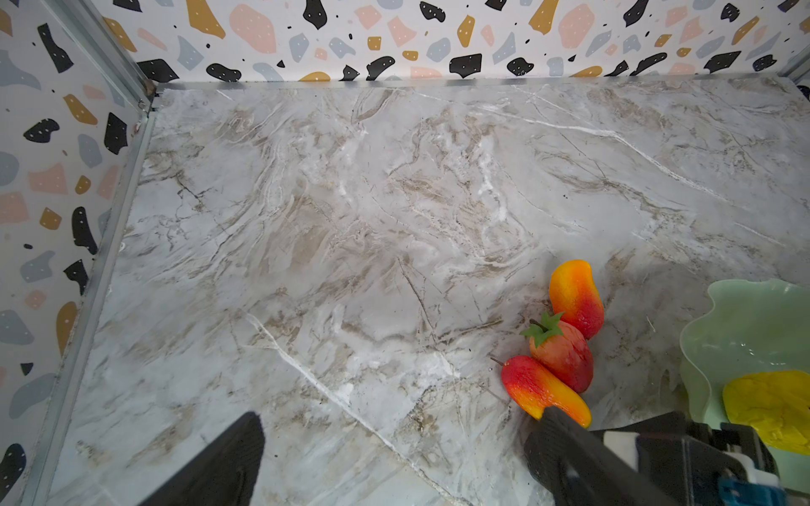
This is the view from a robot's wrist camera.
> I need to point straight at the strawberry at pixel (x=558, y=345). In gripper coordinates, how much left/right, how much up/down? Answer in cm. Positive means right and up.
(15.5, -10.0)
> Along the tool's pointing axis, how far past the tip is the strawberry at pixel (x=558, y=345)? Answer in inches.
5.8
